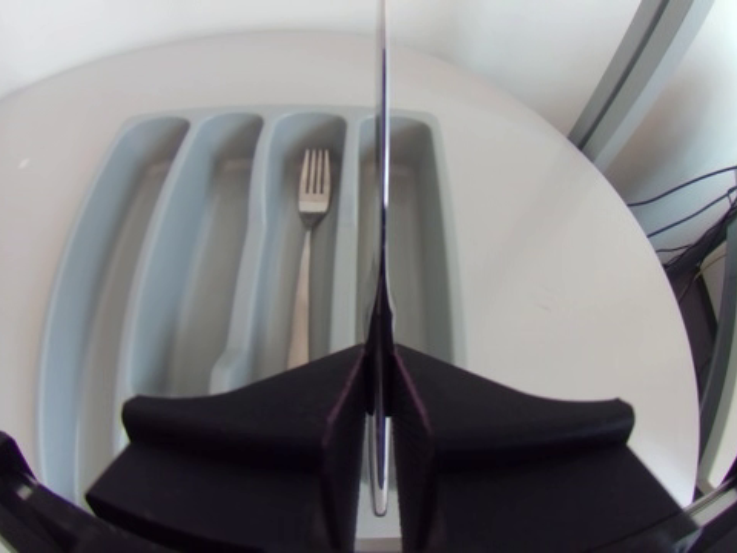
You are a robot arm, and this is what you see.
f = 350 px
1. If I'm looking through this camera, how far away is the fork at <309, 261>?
Somewhere near 25.0 centimetres.
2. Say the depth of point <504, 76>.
Close to 50.7 centimetres.
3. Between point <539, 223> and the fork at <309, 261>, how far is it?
Around 20.6 centimetres, point to point.
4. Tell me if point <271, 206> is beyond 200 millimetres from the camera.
yep
